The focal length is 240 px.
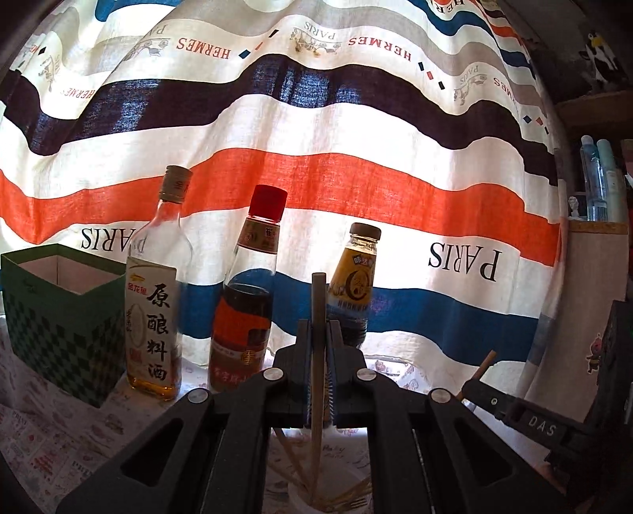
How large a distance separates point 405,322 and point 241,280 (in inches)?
8.91

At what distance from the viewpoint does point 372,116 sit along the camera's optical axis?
22.8 centimetres

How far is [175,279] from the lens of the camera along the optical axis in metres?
0.200

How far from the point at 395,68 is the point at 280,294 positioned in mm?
317

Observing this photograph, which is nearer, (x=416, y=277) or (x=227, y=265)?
(x=227, y=265)

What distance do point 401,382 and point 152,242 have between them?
1.345ft

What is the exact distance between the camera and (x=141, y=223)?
0.864 ft

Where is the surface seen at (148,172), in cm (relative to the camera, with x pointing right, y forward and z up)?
(-20.6, 23.5, 11.3)

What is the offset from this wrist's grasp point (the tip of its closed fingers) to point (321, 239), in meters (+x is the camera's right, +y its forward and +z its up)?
(0.007, 0.122, 0.061)

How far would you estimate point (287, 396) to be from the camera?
72mm

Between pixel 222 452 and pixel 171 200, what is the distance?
0.727ft

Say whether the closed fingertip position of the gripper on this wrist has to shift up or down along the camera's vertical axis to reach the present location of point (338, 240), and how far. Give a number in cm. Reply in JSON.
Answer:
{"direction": "up", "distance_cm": 5.9}

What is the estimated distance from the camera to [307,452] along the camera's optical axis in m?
0.221

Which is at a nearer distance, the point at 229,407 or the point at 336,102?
the point at 229,407

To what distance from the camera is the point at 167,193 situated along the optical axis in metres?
0.196

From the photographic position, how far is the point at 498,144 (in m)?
0.201

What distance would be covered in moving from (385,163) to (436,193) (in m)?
0.093

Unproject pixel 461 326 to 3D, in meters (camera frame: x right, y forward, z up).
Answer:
(0.162, 0.227, -0.069)

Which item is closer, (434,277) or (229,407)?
(229,407)

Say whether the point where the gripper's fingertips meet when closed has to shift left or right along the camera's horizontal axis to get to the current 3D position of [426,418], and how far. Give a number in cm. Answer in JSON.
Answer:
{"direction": "right", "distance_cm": 3.6}

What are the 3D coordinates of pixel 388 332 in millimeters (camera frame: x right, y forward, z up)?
(101, 316, -95)

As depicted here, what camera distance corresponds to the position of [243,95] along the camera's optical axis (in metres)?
0.208

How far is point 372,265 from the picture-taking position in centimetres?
24.0

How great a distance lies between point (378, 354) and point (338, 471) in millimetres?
181

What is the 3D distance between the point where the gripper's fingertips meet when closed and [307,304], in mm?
130
